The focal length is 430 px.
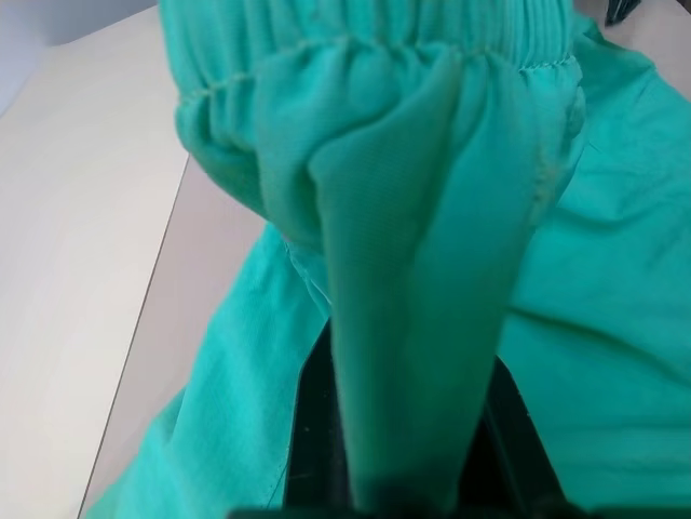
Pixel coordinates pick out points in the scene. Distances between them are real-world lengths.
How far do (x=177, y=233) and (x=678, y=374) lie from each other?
0.298 metres

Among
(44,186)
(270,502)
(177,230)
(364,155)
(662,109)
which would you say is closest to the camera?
(364,155)

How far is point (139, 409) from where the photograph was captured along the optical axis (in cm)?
23.5

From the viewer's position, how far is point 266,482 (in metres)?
0.145

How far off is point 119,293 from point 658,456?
309 millimetres

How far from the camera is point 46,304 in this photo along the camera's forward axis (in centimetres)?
31.8

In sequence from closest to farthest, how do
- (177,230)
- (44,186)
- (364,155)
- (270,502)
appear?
1. (364,155)
2. (270,502)
3. (177,230)
4. (44,186)

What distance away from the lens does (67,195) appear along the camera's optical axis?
1.334 ft

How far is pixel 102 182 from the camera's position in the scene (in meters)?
0.397

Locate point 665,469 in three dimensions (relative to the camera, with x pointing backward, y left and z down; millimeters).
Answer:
(-139, -106, 69)

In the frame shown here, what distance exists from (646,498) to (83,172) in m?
0.487

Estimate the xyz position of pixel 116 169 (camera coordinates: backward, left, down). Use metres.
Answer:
(-0.400, 0.217, -0.087)

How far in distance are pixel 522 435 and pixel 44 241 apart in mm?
427

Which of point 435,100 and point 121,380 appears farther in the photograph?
point 121,380

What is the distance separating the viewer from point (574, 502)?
130mm

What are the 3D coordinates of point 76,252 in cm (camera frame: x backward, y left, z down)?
(-34.4, 21.9, -0.7)

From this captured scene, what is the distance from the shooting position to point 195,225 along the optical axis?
310 mm

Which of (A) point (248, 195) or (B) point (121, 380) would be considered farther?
(B) point (121, 380)

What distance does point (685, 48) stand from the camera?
25.5 centimetres

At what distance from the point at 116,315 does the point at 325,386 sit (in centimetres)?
26.2

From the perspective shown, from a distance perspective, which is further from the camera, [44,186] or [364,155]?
[44,186]

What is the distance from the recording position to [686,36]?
0.849 feet

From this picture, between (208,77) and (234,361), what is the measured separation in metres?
0.128
